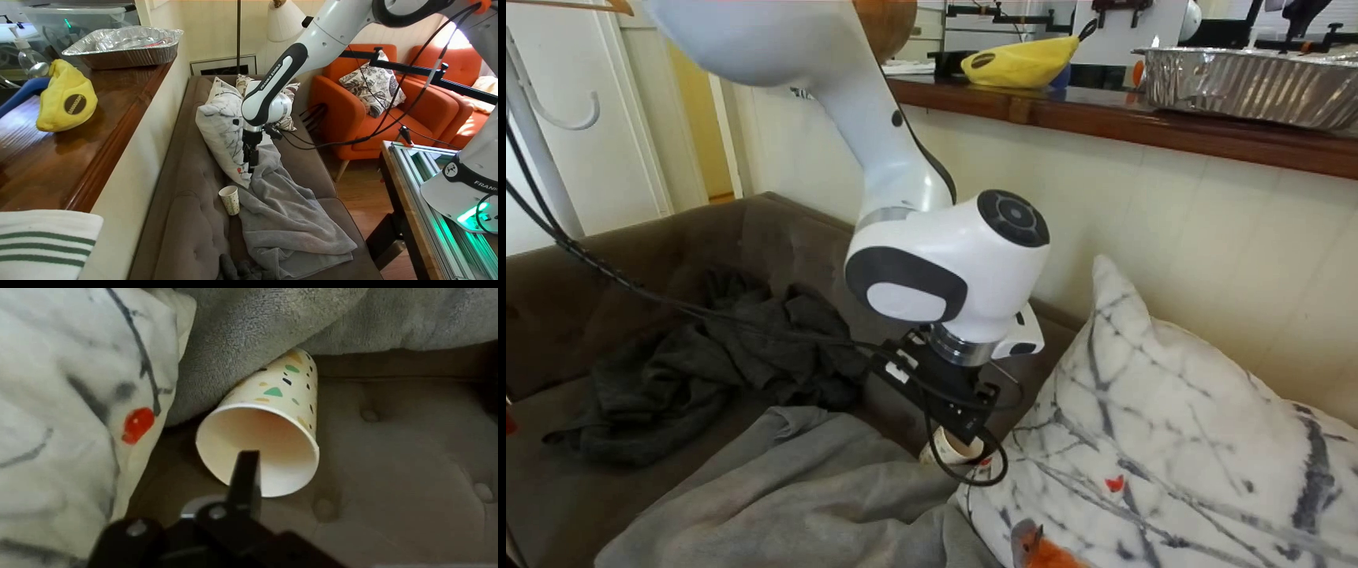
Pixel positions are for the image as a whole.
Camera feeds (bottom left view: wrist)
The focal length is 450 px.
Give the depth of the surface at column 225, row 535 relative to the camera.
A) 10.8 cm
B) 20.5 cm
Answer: A
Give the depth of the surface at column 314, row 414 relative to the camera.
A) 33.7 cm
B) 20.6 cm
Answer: A
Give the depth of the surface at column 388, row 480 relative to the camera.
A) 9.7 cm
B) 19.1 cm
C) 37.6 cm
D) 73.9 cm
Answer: C
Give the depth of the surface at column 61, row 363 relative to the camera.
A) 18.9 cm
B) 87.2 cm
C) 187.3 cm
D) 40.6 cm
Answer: A
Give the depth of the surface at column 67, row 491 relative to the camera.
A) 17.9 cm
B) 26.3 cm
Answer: A
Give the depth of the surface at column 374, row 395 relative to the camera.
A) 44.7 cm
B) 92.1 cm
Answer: A
